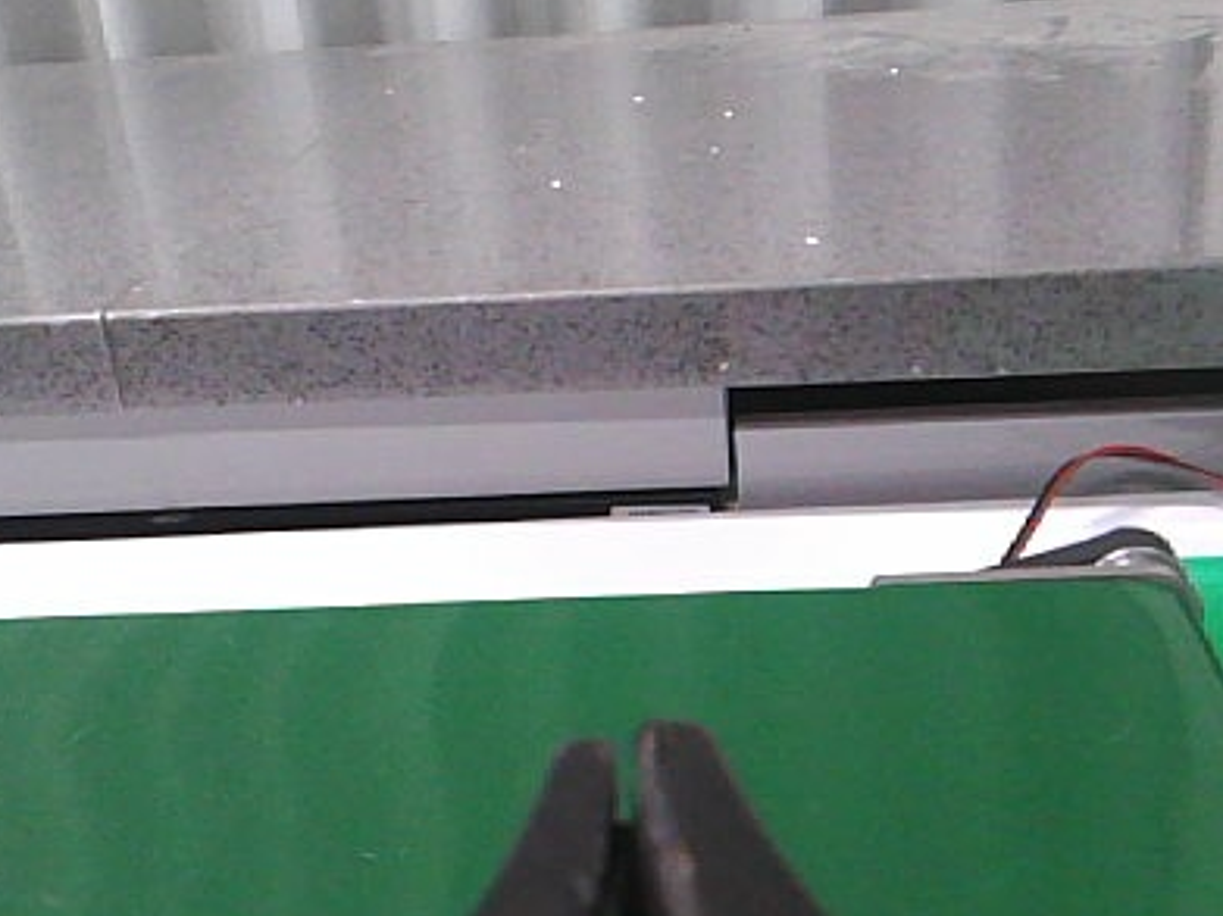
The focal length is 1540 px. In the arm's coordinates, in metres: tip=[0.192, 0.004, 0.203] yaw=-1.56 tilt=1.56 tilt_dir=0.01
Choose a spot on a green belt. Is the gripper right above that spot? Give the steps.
Green belt: pixel (414, 814)
Spot straight below the gripper: below the picture
Error right in the picture ~ -0.058 m
Error up in the picture ~ 0.175 m
Picture right, in the arm's axes = (cos(yaw), sin(yaw)) = (cos(-1.56), sin(-1.56)) = (0.011, -1.000)
Picture up, in the arm's axes = (-sin(yaw), cos(yaw)) = (1.000, 0.011)
Move = error right * picture right + error up * picture up = -0.058 * (0.011, -1.000) + 0.175 * (1.000, 0.011) = (0.174, 0.060) m
Goal = tip + move = (0.192, 0.004) + (0.174, 0.060) = (0.366, 0.064) m
Length of the move = sqrt(0.174**2 + 0.060**2) = 0.184 m
Lined up (within 0.02 m)? 0.184 >= 0.02, so no
